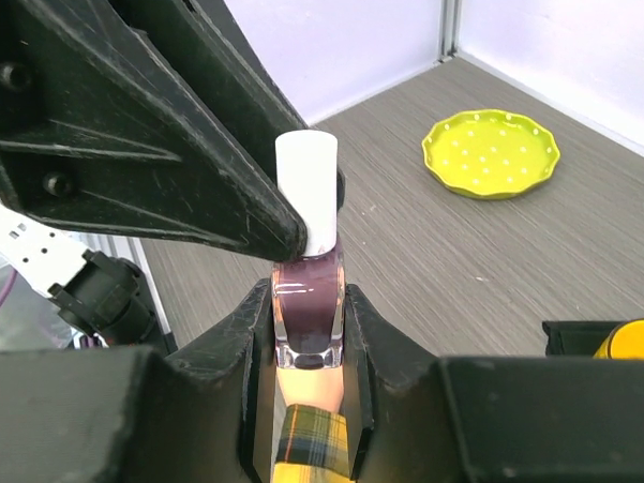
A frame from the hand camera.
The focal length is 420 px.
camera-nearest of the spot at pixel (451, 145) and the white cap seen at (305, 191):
white cap seen at (305, 191)
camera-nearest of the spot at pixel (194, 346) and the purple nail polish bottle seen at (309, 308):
spot at pixel (194, 346)
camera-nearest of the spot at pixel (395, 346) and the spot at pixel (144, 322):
spot at pixel (395, 346)
